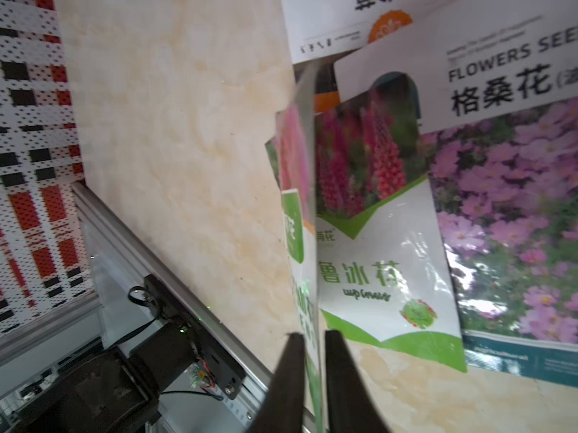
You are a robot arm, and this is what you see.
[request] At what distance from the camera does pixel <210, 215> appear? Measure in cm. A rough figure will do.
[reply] The depth is 25cm.
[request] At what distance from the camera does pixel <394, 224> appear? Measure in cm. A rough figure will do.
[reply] The depth is 14cm.
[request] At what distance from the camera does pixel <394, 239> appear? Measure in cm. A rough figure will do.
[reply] The depth is 14cm.
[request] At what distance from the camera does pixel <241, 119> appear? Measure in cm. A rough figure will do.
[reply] The depth is 18cm.
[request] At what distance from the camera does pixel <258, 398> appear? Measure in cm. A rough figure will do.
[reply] The depth is 31cm.
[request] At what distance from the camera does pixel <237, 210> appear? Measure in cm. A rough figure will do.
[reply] The depth is 22cm.
